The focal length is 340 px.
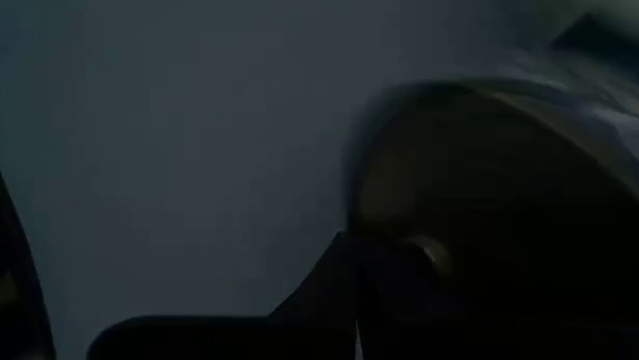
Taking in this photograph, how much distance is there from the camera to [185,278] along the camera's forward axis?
0.523ft

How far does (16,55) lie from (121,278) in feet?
0.448

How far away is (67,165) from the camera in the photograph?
176 mm

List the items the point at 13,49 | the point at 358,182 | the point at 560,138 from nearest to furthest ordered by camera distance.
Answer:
1. the point at 560,138
2. the point at 358,182
3. the point at 13,49

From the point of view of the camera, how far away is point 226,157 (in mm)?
155

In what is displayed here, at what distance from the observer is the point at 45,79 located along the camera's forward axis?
0.180 meters

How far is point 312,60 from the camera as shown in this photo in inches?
5.78

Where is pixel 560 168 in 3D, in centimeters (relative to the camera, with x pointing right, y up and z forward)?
(7.0, 0.3, 9.7)

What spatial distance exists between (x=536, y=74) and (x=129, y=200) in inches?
7.06

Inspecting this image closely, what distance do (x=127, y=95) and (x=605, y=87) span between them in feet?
0.632

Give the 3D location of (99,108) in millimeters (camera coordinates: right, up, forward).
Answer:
(-112, 37, 172)

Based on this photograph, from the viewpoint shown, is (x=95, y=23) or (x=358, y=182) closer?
(x=358, y=182)

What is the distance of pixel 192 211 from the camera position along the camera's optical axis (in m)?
0.159

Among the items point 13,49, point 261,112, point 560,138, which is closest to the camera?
point 560,138

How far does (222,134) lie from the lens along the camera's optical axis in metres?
0.156

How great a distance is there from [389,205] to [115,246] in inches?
5.49

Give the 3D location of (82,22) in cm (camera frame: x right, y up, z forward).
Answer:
(-12.3, 8.2, 17.5)

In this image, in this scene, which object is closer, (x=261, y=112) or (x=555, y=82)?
(x=555, y=82)

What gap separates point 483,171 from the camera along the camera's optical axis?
10.5cm

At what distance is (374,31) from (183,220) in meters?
0.120

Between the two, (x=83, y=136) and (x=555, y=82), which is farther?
(x=83, y=136)

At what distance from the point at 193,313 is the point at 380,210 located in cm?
10.1

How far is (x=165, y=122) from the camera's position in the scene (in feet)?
0.534
